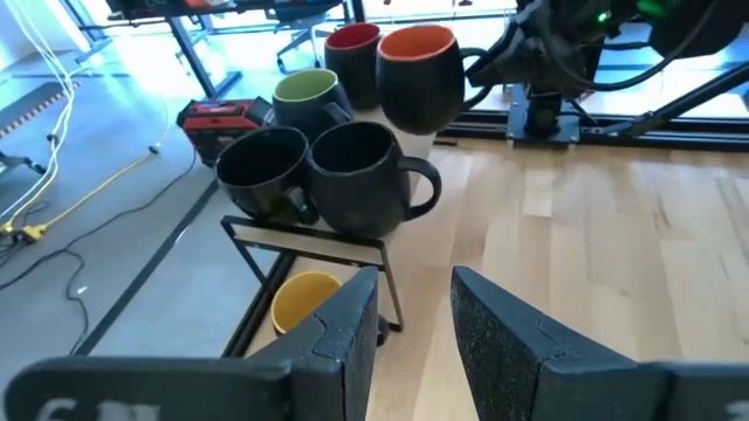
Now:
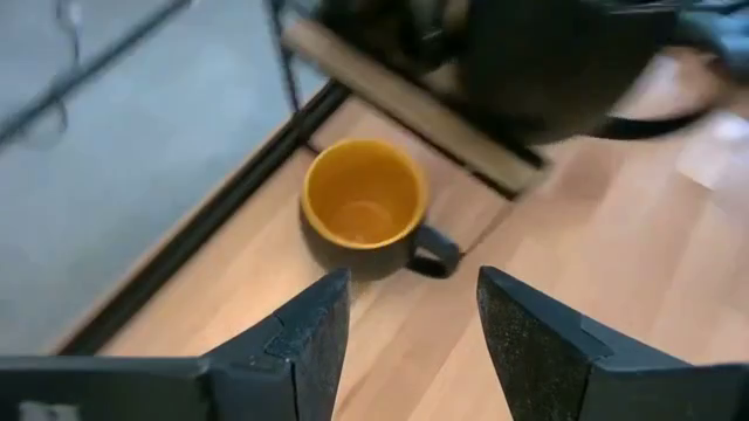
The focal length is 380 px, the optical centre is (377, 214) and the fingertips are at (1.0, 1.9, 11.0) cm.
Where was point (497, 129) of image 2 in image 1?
[359, 240]
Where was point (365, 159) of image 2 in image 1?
[306, 285]
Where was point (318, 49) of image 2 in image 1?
[258, 237]
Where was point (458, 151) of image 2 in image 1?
[346, 257]
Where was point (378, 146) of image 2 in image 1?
[310, 274]
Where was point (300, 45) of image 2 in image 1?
[246, 238]
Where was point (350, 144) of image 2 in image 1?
[294, 279]
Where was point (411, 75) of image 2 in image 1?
[307, 231]
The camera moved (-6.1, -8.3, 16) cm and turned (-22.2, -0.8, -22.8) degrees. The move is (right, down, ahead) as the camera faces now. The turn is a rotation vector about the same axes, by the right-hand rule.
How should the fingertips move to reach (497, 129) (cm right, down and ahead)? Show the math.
Same point in image 1: (359, 240)
Lens distortion: small
Corrected for the turn = (359, 240) rotated by (22.2, 0.8, 22.8) degrees = (385, 84)
Shift in x = 385 - 497 = -112 px
Pixels from centre = 385 - 377 = 8 px
Depth = (focal length × move right - pixels from centre × move ahead) / shift = (380 × (-6.1) - 8 × 16) / (-112) = (-2318 - 128) / (-112) = -2446 / (-112) = 21.8 cm
Right of the camera = (x - centre x) × depth / focal length = (497 - 377) × 21.8 / 380 = 6.9 cm
Down from the camera = (y - centre y) × depth / focal length = (129 - 214) × 21.8 / 380 = -4.9 cm
From the fingertips = (right, down, depth) - fingertips = (6.9, -4.9, 21.8) - (1.0, 1.9, 11.0) = (5.9, -6.8, 10.8) cm
Would the fingertips close on that exact spot? no
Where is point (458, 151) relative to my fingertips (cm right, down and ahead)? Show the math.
Same point in image 1: (346, 257)
Lens distortion: small
Corrected for the turn = (346, 257) rotated by (22.2, 0.8, 22.8) degrees = (365, 96)
Shift in x = 365 - 458 = -93 px
Pixels from centre = 365 - 377 = -12 px
Depth = (focal length × move right - pixels from centre × move ahead) / shift = (380 × (-6.1) - (-12) × 16) / (-93) = (-2318 - (-192)) / (-93) = -2126 / (-93) = 22.9 cm
Right of the camera = (x - centre x) × depth / focal length = (458 - 377) × 22.9 / 380 = 4.9 cm
Down from the camera = (y - centre y) × depth / focal length = (151 - 214) × 22.9 / 380 = -3.8 cm
From the fingertips = (right, down, depth) - fingertips = (4.9, -3.8, 22.9) - (1.0, 1.9, 11.0) = (3.9, -5.7, 11.9) cm
Would the fingertips close on that exact spot? no
